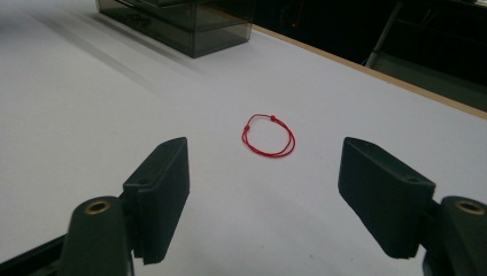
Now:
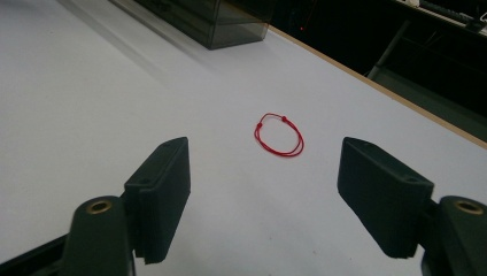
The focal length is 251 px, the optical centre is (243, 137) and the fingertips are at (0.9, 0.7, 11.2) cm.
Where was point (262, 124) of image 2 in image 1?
[250, 126]
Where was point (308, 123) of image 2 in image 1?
[299, 120]
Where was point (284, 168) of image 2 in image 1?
[274, 169]
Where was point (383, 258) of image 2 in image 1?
[385, 256]
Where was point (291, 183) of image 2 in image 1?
[282, 185]
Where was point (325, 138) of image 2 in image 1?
[318, 133]
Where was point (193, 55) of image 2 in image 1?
[178, 65]
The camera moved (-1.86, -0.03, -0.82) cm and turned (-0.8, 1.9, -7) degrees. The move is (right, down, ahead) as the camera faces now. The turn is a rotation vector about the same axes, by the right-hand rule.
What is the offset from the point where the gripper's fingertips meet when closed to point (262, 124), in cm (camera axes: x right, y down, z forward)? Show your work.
In image 1: (250, 126)
Lens distortion: small
With the camera's turn undone = (250, 126) rotated by (0.8, -1.9, 7) degrees = (243, 123)
Shift in x = 243 - 262 = -19 px
Pixels from centre = 243 - 243 = 0 px
Depth = (focal length * move right - pixels from centre * move ahead) / shift = (251 * (-1.86) - 0 * (-0.82)) / (-19) = (-466.86 - 0) / (-19) = -466.86 / (-19) = 24.6 cm
Right of the camera = (x - centre x) * depth / focal length = (262 - 243) * 24.6 / 251 = 1.9 cm
Down from the camera = (y - centre y) * depth / focal length = (124 - 137) * 24.6 / 251 = -1.3 cm
From the fingertips = (right, down, depth) - fingertips = (1.9, -1.3, 24.6) - (0.9, 0.7, 11.2) = (1.0, -2.0, 13.4) cm
Between the fingers? no
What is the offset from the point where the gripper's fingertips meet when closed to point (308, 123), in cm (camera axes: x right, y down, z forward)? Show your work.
In image 1: (299, 120)
Lens distortion: small
With the camera's turn undone = (299, 120) rotated by (0.8, -1.9, 7) degrees = (292, 123)
Shift in x = 292 - 308 = -16 px
Pixels from centre = 292 - 243 = 49 px
Depth = (focal length * move right - pixels from centre * move ahead) / shift = (251 * (-1.86) - 49 * (-0.82)) / (-16) = (-466.86 - (-40.18)) / (-16) = -426.68 / (-16) = 26.7 cm
Right of the camera = (x - centre x) * depth / focal length = (308 - 243) * 26.7 / 251 = 6.9 cm
Down from the camera = (y - centre y) * depth / focal length = (123 - 137) * 26.7 / 251 = -1.5 cm
From the fingertips = (right, down, depth) - fingertips = (6.9, -1.5, 26.7) - (0.9, 0.7, 11.2) = (6.0, -2.2, 15.5) cm
Between the fingers? no
